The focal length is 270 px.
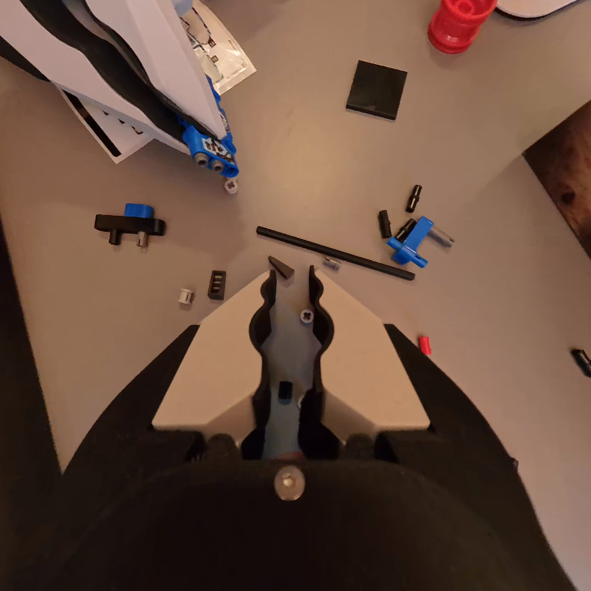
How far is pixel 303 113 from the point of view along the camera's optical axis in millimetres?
169

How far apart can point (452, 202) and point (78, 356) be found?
236mm

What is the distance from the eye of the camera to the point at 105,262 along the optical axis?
0.16 metres

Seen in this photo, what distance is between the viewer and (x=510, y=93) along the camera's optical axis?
0.17 meters

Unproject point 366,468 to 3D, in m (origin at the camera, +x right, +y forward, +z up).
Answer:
(0.013, 0.051, -0.033)

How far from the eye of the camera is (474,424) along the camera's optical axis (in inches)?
2.51

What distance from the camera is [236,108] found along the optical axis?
0.17m

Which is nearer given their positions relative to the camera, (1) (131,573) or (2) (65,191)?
(1) (131,573)

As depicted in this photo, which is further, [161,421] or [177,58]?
[177,58]

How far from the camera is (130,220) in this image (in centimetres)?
15.2

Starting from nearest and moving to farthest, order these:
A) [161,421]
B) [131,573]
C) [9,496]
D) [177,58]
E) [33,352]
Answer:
[131,573] < [161,421] < [177,58] < [9,496] < [33,352]

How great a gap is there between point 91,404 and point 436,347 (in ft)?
0.64

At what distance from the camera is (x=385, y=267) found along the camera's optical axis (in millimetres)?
154

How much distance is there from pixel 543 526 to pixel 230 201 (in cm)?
24.8

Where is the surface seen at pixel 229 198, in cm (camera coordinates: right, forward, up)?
(-4.1, 16.2, 5.9)

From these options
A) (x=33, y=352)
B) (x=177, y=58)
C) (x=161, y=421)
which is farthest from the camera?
(x=33, y=352)

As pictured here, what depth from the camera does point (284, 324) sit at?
154mm

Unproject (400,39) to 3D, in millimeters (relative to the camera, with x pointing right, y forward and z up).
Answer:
(68, 176, 167)

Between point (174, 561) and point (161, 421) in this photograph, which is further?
point (161, 421)

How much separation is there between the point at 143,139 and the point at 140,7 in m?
0.09

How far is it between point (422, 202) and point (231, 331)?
0.461ft

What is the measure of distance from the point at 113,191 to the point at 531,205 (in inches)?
9.98

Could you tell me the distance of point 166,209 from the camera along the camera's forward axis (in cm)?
16.0
